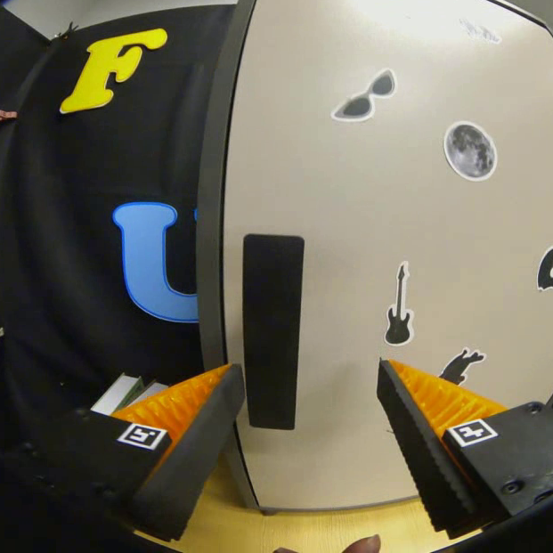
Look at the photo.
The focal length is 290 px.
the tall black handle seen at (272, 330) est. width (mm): 35
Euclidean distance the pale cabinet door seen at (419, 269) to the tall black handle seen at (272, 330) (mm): 101
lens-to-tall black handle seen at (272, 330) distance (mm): 169
